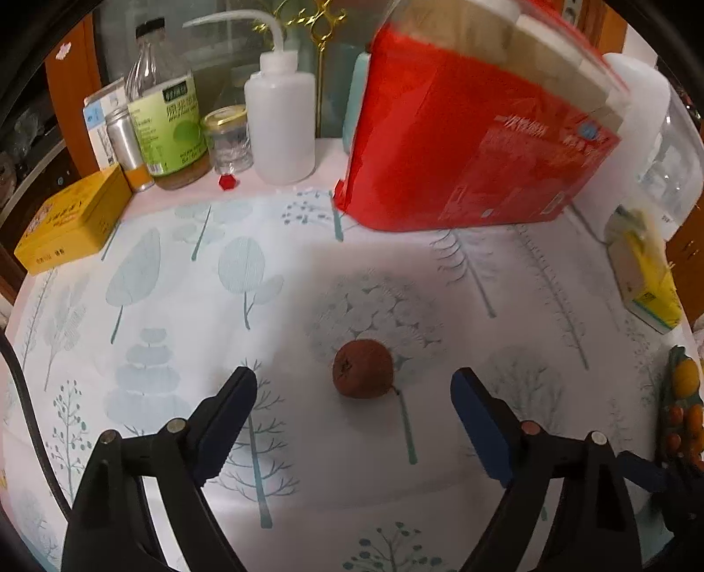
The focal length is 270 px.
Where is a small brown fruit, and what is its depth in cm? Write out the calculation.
Location: (363, 366)
Edge pixels: (332, 369), (393, 369)
Size in the image = 393 - 332 = 61 px
Actual size ≈ 3.0 cm
Distance from the camera = focal length * actual size / size in the image = 270 * 3.0 / 61 = 13.3 cm
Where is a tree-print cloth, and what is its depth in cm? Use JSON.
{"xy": [137, 330], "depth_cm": 14.9}
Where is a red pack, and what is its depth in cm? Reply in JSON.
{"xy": [492, 114], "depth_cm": 11.1}
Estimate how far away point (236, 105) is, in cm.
21.5
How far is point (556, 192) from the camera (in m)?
0.20
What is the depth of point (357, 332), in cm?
16.4
